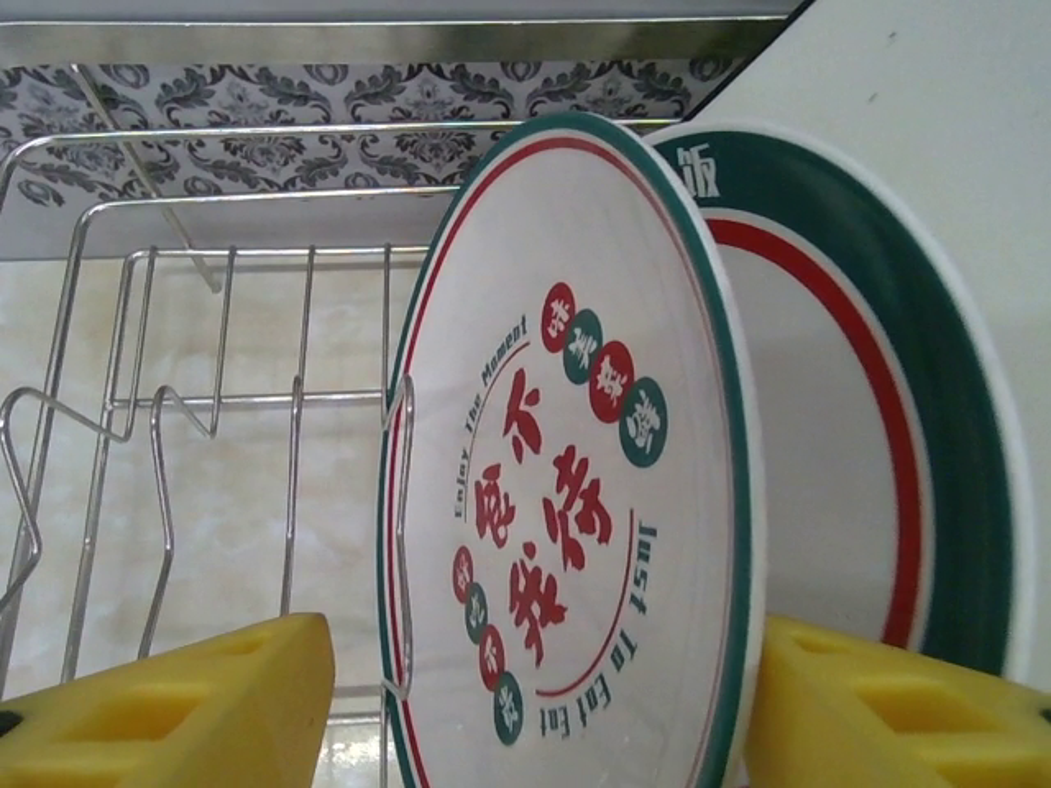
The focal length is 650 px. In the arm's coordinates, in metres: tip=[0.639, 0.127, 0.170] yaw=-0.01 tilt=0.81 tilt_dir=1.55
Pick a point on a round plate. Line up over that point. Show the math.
Round plate: pixel (585, 485)
Spot straight below the gripper: (525, 644)
Error right in the picture: about 0.013 m
Error up in the picture: about 0.031 m
Picture right, in the arm's axes = (cos(yaw), sin(yaw)) = (cos(-0.01), sin(-0.01)) = (1.000, -0.010)
Picture up, in the arm's axes = (-sin(yaw), cos(yaw)) = (0.010, 1.000)
Move = error right * picture right + error up * picture up = 0.013 * (1.000, -0.010) + 0.031 * (0.010, 1.000) = (0.013, 0.031) m
Target = tip + move = (0.639, 0.127) + (0.013, 0.031) = (0.652, 0.158) m
Distance to move = sqrt(0.013^2 + 0.031^2) = 0.034 m
Lined up to begin with (within 0.02 m)? 0.034 >= 0.02, so no
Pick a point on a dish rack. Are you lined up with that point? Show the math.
Dish rack: pixel (358, 710)
Spot straight below the gripper: (525, 644)
Error right in the picture: about -0.058 m
Error up in the picture: about -0.023 m
Picture right, in the arm's axes = (cos(yaw), sin(yaw)) = (cos(-0.01), sin(-0.01)) = (1.000, -0.010)
Picture up, in the arm's axes = (-sin(yaw), cos(yaw)) = (0.010, 1.000)
Move = error right * picture right + error up * picture up = -0.058 * (1.000, -0.010) + (-0.023) * (0.010, 1.000) = (-0.058, -0.022) m
Target = tip + move = (0.639, 0.127) + (-0.058, -0.022) = (0.581, 0.105) m
Distance to move = sqrt((-0.058)^2 + (-0.022)^2) = 0.062 m
Lined up (within 0.02 m)? 0.062 >= 0.02, so no
